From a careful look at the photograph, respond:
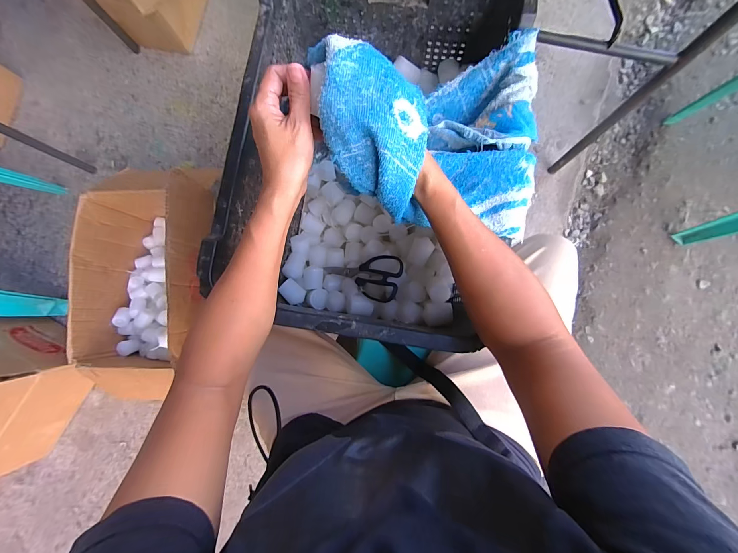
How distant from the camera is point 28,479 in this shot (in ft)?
3.391

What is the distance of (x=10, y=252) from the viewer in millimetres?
1100

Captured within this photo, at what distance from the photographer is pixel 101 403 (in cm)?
105.1

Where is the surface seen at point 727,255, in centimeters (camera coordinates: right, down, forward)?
(104.4, -6.1, 91.6)

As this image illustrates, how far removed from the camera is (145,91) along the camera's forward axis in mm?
1108

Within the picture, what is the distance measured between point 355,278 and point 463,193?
263 mm

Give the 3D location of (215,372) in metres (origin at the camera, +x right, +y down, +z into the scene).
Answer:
(-0.150, 0.095, 0.308)

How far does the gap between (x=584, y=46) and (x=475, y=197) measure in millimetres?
454

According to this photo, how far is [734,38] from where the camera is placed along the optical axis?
42.04 inches

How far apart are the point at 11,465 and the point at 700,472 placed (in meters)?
1.956

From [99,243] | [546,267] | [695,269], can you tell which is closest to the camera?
[546,267]

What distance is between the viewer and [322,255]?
0.633m

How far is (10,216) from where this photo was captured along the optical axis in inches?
43.11

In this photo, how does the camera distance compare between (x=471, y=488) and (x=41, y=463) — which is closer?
(x=471, y=488)

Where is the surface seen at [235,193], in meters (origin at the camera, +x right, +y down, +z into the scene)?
(-0.177, -0.109, 0.415)

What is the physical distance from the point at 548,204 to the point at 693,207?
0.419 m

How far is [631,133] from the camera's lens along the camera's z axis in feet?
3.307

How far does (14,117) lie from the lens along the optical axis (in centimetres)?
110.1

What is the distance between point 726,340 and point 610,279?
0.335m

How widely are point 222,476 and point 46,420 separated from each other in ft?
3.591

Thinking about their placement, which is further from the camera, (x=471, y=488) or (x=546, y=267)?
(x=546, y=267)

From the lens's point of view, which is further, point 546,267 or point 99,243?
point 99,243

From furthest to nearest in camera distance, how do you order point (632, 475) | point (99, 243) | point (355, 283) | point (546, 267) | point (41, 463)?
point (41, 463), point (99, 243), point (355, 283), point (546, 267), point (632, 475)
